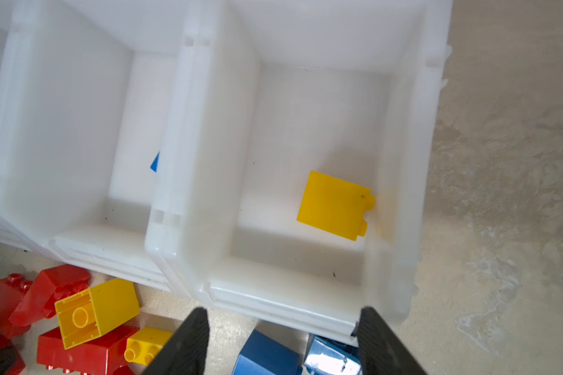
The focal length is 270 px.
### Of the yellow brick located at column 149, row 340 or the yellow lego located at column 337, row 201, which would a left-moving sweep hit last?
the yellow brick

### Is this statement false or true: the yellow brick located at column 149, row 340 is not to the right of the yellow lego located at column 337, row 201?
true

